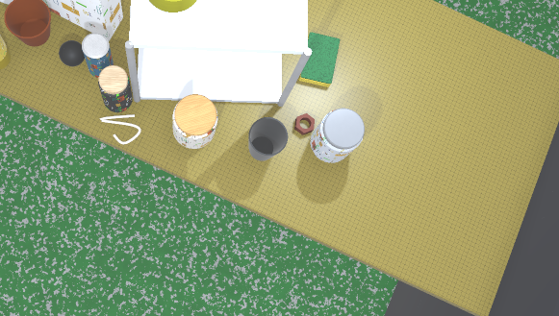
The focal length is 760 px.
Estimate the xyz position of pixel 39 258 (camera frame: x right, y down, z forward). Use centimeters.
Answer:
(-71.7, 30.3, 225.3)

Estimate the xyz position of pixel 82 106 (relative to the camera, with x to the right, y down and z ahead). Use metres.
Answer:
(-0.411, -0.108, 1.571)

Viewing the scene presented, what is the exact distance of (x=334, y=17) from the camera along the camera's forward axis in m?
1.692

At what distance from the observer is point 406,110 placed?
5.481 feet

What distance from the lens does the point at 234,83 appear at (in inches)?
63.49

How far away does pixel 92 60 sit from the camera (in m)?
1.472

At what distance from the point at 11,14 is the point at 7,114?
2.851 ft

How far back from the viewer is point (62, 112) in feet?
5.126

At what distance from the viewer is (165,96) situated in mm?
1586

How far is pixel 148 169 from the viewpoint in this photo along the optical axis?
92.68 inches

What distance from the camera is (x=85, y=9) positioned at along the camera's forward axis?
4.870 feet

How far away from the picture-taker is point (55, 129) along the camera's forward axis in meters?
2.338

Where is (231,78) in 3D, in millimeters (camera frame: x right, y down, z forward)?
(-102, -170, 1614)
